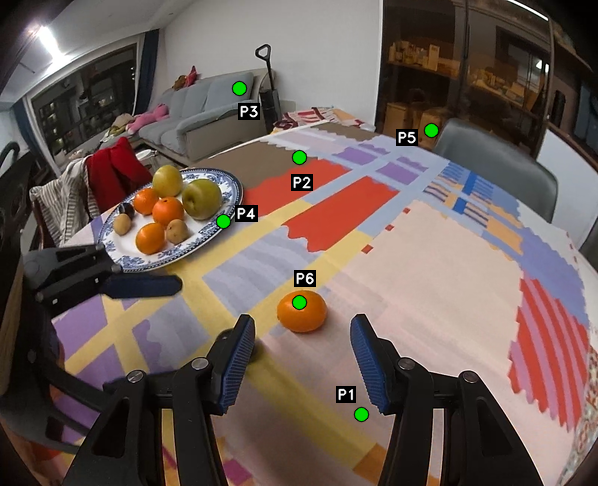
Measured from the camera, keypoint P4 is 23.8 centimeters away.
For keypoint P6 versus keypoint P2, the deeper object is keypoint P2.
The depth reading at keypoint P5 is 92.6 centimeters.
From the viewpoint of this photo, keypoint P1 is 12.4 centimeters away.
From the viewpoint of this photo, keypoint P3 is 165.1 centimeters away.
